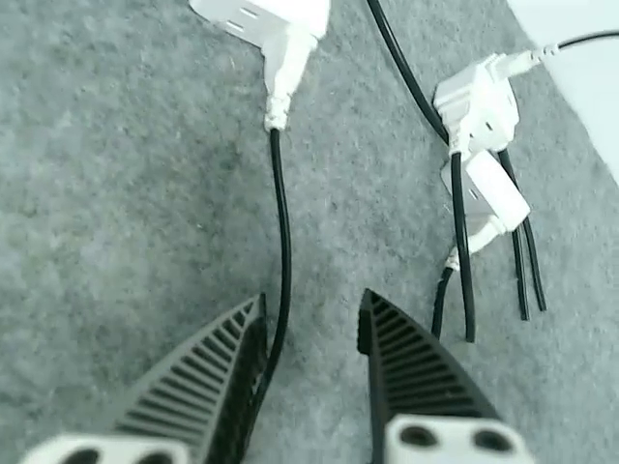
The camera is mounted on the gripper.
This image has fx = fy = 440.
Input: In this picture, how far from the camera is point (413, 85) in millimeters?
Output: 239
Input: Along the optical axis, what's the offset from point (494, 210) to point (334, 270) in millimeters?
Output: -44
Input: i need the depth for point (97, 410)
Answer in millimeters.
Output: 136
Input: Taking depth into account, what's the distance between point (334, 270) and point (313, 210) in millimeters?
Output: 29
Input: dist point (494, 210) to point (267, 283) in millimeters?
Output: 143
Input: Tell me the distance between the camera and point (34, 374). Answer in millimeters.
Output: 126
